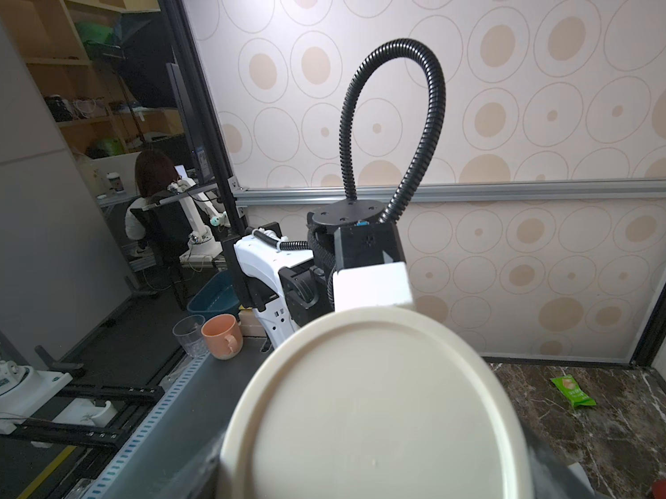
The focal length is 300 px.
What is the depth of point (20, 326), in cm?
176.3
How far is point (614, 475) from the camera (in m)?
0.552
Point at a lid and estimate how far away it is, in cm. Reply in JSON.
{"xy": [373, 437], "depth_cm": 7.9}
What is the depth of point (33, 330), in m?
1.825
